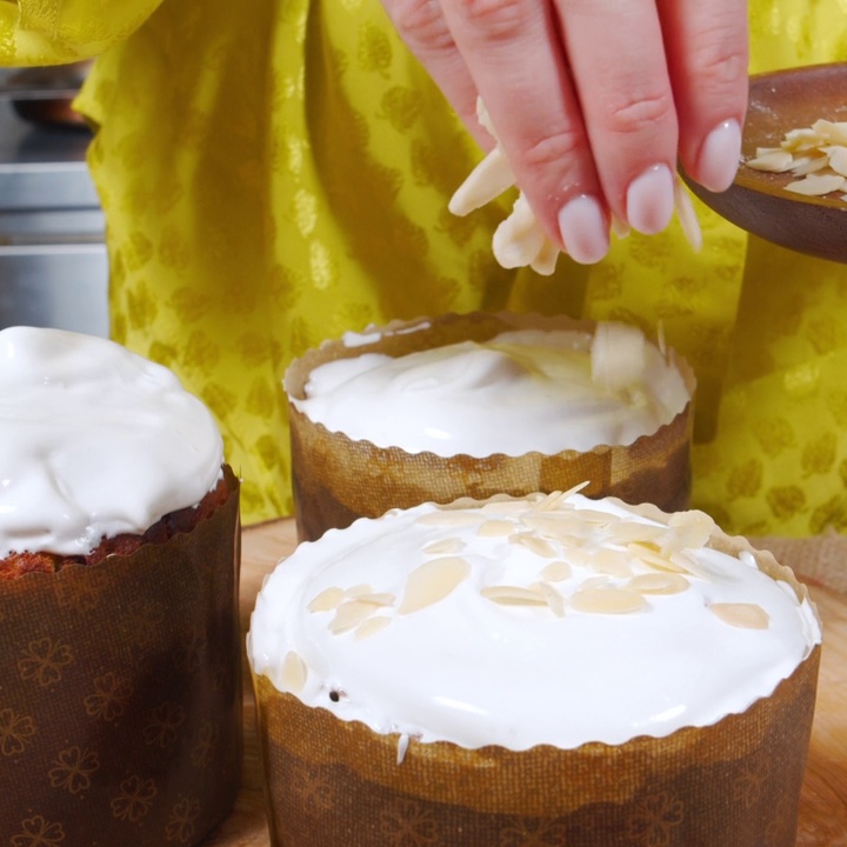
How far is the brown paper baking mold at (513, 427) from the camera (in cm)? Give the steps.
Edges: (289, 433), (692, 402)
Actual size ≈ 9.5 cm
Apparent size = √((692 - 289)² + (433 - 402)²) = 404 px
Focal length ≈ 2880 px
Distance = focal length × actual size / apparent size = 2880 × 9.5 / 404 = 67.7 cm
